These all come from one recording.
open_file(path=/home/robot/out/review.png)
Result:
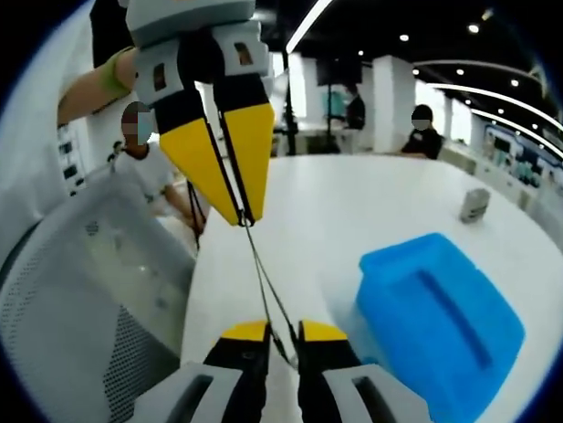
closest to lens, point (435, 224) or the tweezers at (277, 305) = tweezers at (277, 305)
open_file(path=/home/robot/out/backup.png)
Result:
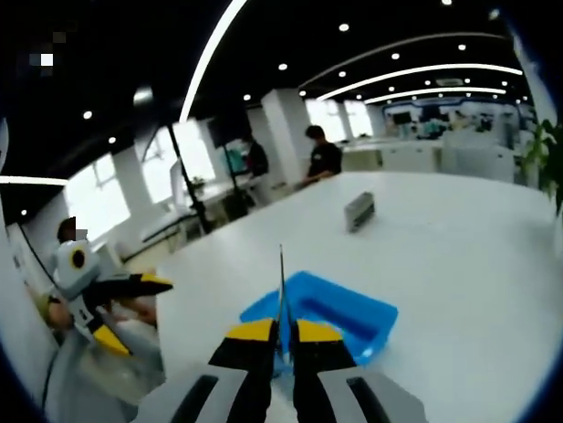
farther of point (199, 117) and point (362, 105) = point (362, 105)
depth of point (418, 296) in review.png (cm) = 15.4
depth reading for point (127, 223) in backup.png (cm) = 313.6
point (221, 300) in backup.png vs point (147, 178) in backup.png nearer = point (221, 300) in backup.png
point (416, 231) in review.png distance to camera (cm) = 26.2
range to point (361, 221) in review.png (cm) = 29.7
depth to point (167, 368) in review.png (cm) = 11.0
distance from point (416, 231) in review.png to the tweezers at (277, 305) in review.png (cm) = 25.3
